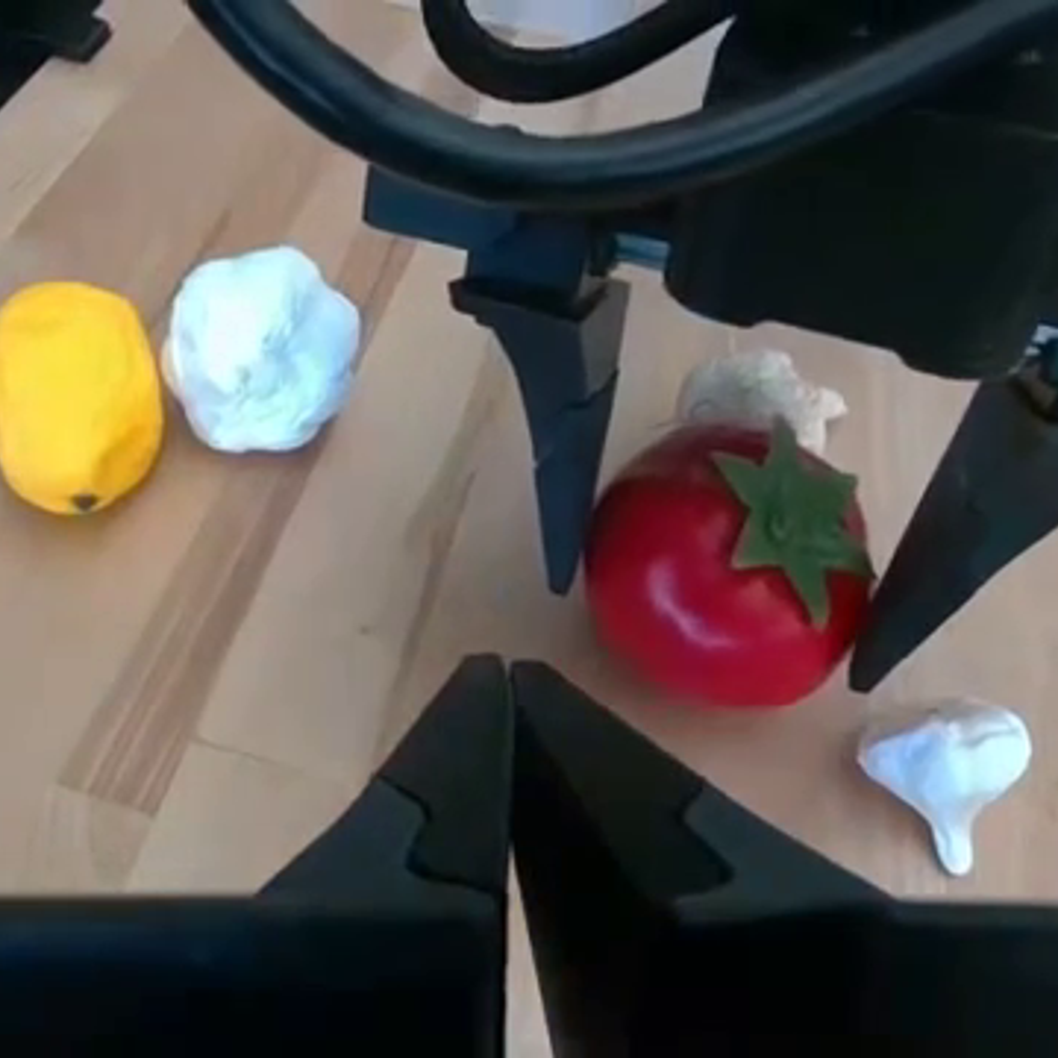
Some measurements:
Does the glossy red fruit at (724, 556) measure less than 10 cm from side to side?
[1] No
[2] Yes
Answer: 2
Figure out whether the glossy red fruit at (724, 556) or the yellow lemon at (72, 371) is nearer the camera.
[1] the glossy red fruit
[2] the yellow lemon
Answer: 1
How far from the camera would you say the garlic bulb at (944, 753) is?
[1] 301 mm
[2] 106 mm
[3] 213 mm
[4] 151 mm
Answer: 3
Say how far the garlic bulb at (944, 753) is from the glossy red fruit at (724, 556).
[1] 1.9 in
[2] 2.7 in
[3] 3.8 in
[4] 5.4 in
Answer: 2
